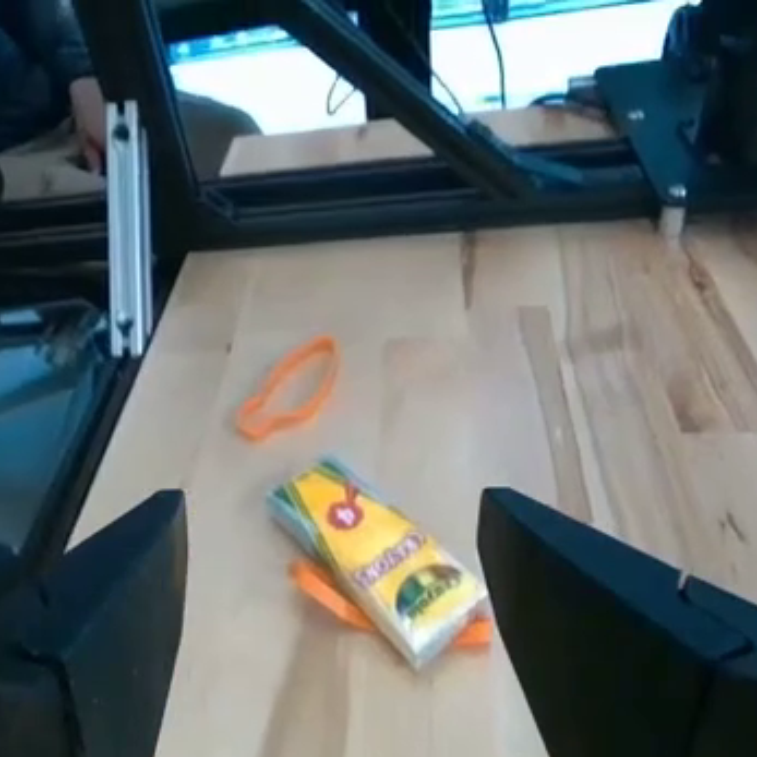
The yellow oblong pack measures 3.8 centimetres across.
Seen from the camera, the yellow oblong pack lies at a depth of 27.0 centimetres.
